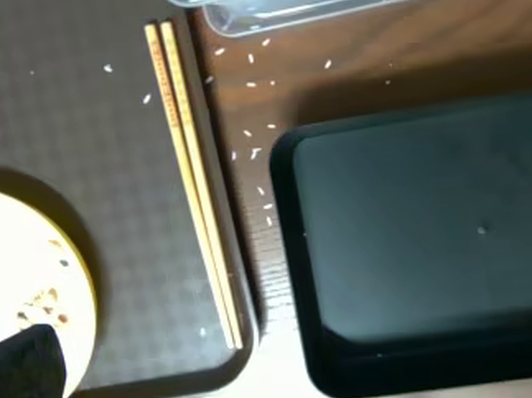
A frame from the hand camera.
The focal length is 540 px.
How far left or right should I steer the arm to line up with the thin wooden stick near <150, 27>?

Left by 12.0 centimeters.

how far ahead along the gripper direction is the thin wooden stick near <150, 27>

30.8 centimeters.

